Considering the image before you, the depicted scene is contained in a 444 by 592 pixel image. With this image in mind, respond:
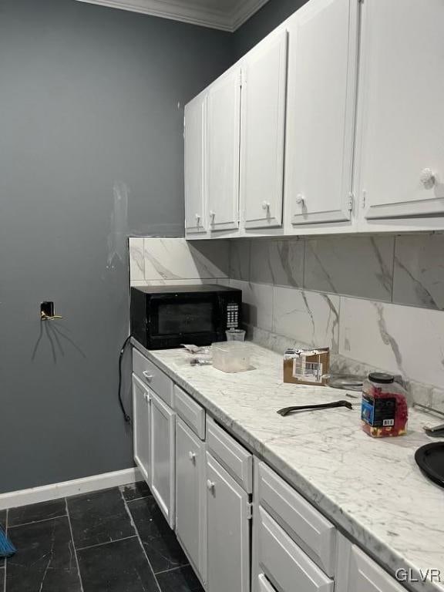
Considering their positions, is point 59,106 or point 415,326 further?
point 59,106

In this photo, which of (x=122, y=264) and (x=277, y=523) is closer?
(x=277, y=523)

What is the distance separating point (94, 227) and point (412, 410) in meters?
1.88

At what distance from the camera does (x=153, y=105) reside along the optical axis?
262 cm

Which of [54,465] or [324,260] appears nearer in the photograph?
[324,260]

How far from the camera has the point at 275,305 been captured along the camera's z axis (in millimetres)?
2342

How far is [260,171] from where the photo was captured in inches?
72.8

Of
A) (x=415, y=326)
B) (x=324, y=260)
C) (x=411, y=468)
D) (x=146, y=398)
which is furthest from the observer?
(x=146, y=398)

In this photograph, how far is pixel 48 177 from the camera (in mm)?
2432

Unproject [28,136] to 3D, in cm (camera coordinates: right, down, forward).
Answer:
(-102, -84, 238)

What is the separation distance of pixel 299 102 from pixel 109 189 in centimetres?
134

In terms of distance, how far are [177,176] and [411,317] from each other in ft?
5.58

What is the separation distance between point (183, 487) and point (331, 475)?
101 cm

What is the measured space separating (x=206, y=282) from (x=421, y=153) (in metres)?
1.85

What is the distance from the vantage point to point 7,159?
2.34m

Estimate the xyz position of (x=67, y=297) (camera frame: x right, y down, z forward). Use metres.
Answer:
(-0.87, 0.01, 2.52)

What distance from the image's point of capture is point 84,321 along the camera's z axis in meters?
2.58

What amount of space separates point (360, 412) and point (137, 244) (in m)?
1.66

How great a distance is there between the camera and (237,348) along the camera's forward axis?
204 centimetres

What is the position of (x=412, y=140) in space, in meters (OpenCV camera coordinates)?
(0.48, -0.39, 1.13)

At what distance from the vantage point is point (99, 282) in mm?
2588

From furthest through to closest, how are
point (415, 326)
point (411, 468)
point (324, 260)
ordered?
point (324, 260) > point (415, 326) > point (411, 468)

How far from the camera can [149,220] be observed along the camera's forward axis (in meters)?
2.66
